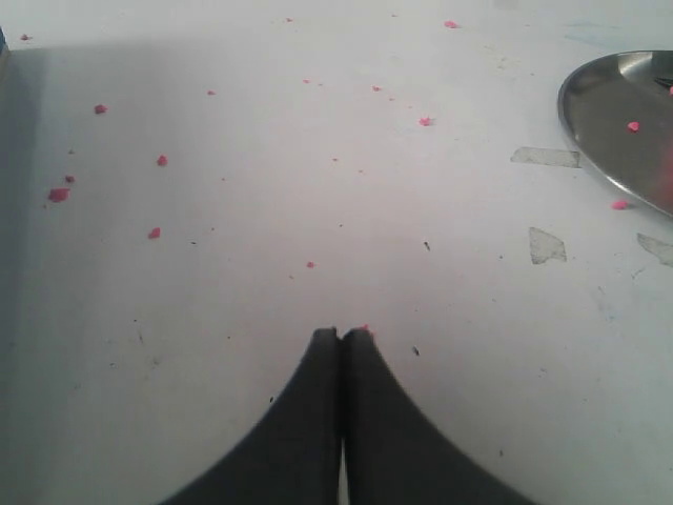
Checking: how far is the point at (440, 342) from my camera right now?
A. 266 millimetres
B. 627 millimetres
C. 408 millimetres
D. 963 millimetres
A
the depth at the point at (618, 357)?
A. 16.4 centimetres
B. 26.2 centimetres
B
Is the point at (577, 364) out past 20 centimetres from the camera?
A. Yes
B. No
A
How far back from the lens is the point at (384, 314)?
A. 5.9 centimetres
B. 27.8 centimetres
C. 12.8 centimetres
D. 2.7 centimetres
B
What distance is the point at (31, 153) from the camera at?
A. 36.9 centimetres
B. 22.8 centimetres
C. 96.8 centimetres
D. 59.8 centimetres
A
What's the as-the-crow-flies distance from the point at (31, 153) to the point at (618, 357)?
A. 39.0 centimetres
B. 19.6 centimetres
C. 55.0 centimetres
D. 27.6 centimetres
A
